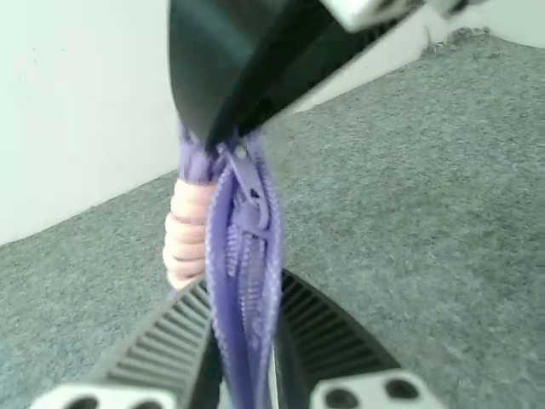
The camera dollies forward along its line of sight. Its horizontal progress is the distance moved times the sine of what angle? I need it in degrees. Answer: 51
